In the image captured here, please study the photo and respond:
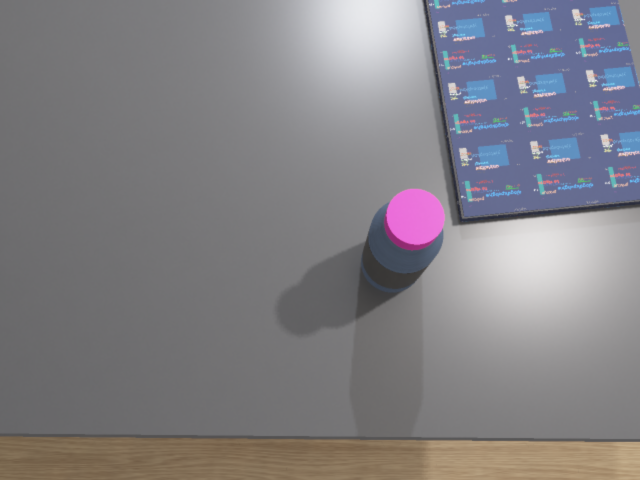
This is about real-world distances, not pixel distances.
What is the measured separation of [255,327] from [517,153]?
21.7 centimetres

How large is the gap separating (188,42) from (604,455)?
94.0cm

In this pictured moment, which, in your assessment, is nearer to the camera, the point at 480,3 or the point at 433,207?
the point at 433,207

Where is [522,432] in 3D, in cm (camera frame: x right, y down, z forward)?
(13.0, 12.4, 41.2)

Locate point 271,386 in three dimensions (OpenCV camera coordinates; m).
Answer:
(-0.032, 0.096, 0.418)

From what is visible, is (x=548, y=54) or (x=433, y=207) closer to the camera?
(x=433, y=207)

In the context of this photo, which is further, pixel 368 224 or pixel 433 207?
pixel 368 224

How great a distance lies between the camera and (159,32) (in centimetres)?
48.3

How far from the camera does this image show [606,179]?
0.441 meters

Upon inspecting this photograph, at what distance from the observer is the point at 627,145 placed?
17.60 inches

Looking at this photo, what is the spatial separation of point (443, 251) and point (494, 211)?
0.143ft

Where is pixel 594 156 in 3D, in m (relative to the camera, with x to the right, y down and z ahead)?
(0.191, -0.058, 0.445)

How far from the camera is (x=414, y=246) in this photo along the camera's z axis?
332 mm

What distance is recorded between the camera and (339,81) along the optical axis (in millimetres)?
473

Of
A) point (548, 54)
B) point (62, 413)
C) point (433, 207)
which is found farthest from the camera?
point (548, 54)

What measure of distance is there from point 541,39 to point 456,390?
0.260 m

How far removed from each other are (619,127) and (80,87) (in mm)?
389

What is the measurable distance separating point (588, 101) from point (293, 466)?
0.781 meters

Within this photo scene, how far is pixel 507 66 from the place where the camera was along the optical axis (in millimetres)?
462

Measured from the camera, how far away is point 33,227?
444 mm

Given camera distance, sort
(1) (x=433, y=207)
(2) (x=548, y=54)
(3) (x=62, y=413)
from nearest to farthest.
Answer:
(1) (x=433, y=207)
(3) (x=62, y=413)
(2) (x=548, y=54)

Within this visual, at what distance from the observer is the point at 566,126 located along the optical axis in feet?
1.478

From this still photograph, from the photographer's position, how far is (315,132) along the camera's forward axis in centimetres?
46.3
